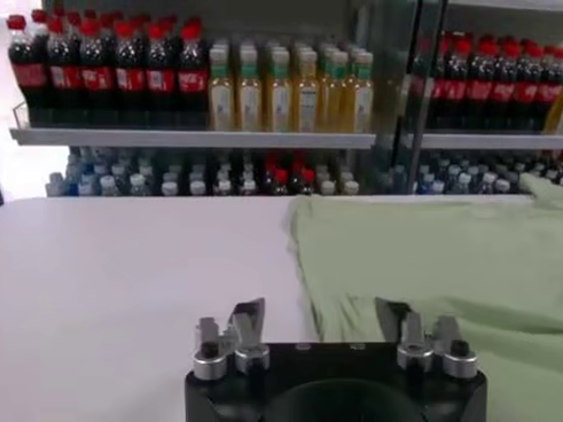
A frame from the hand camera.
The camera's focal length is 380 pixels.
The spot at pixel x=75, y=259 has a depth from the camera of 355 millimeters.
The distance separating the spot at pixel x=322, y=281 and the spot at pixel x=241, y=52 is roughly 736 millimeters.
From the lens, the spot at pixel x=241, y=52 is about 912 millimeters away.
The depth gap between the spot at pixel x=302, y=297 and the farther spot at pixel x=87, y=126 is 608 millimeters.
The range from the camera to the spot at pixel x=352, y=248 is 386 millimeters.
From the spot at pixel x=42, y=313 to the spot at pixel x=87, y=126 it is 747 millimeters.
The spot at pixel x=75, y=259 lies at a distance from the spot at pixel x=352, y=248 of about 265 millimeters.
